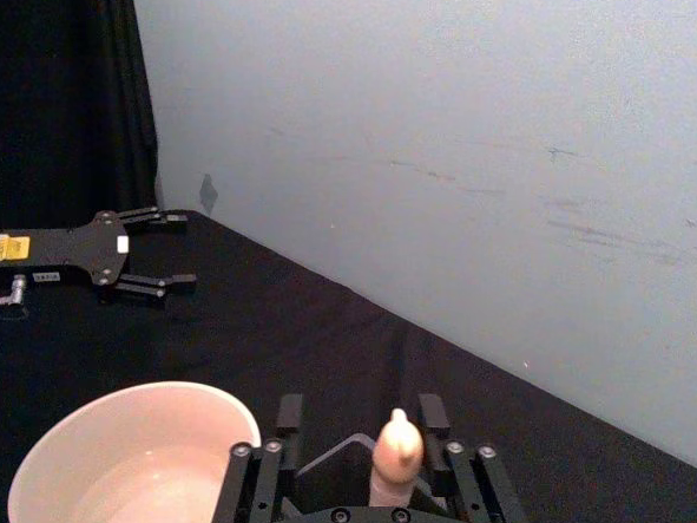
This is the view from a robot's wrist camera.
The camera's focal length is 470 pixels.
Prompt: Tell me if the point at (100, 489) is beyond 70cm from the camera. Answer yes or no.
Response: No.

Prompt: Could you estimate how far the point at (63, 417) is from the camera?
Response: Around 37.8cm.

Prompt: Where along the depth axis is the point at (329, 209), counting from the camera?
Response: Roughly 61.6cm from the viewpoint.

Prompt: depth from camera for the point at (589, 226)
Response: 38.3cm, roughly.

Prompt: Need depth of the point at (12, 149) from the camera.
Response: 82.6cm, roughly.

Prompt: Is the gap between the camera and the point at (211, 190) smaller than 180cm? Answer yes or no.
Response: Yes.

